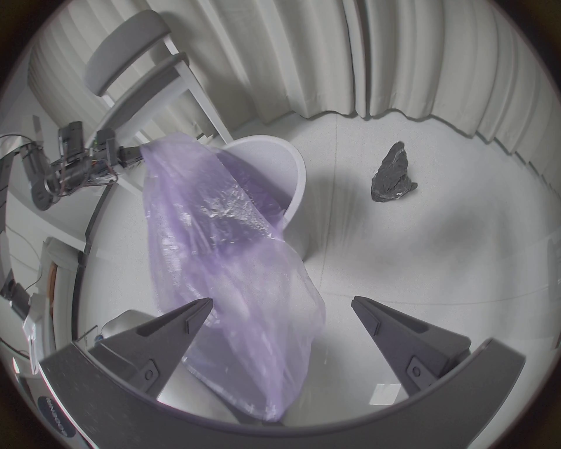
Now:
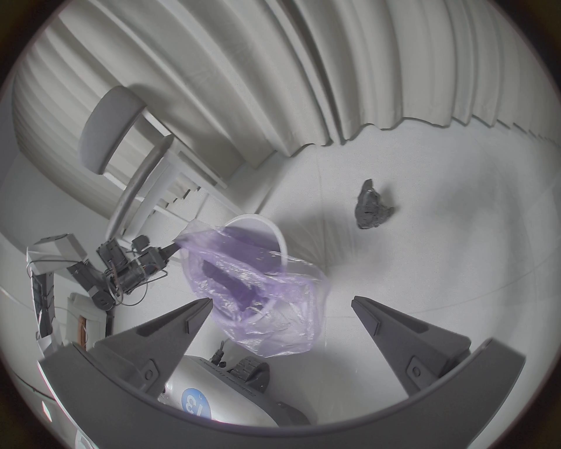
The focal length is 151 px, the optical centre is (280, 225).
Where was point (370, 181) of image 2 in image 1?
[401, 143]
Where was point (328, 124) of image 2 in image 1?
[357, 94]
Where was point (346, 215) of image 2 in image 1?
[359, 184]
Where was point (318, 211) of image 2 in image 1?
[329, 174]
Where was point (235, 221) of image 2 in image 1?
[237, 144]
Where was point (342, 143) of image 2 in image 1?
[366, 118]
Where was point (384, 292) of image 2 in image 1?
[390, 274]
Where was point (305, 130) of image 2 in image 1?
[331, 94]
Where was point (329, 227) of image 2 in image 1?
[339, 192]
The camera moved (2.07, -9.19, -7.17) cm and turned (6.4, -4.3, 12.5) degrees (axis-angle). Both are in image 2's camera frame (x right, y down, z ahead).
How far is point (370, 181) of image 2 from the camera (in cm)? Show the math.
Match in image 1: (401, 143)
Lens distortion: too large to triangulate
Depth by eye ≈ 30.9 cm
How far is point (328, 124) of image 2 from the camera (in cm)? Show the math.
Match in image 1: (357, 94)
Lens distortion: too large to triangulate
Depth by eye ≈ 52.8 cm
